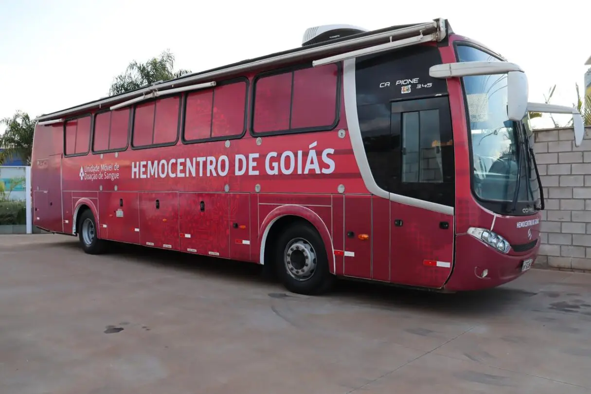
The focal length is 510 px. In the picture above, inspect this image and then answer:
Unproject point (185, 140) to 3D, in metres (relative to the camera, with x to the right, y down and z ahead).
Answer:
(-1.93, -0.98, 8.87)

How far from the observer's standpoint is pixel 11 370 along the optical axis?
14.4ft

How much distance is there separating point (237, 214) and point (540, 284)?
4.86 metres

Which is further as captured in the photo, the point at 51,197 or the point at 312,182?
the point at 51,197

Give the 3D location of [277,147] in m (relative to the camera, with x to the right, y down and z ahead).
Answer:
(-0.26, -0.71, 7.32)

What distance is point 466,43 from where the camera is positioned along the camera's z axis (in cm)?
595

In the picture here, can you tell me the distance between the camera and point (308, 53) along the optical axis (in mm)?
6883

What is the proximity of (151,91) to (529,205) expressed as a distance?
22.5 ft

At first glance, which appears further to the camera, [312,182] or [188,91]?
[188,91]

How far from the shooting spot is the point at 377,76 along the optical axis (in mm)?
6270

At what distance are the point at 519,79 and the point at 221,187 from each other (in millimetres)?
4793

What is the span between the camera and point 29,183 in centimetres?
1848

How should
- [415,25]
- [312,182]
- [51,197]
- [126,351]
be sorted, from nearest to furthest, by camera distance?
[126,351] → [415,25] → [312,182] → [51,197]

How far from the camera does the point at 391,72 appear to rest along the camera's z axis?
20.2 feet

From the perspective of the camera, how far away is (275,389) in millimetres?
3955

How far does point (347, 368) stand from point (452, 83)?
3.27 metres

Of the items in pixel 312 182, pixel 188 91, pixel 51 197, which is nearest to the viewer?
pixel 312 182

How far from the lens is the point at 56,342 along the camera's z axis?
5160mm

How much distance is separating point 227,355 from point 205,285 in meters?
3.46

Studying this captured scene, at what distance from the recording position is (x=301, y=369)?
4359 millimetres

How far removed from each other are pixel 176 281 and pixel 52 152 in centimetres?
663

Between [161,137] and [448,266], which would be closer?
[448,266]

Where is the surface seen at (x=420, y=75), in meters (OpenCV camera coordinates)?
(1.44, -1.41, 5.89)
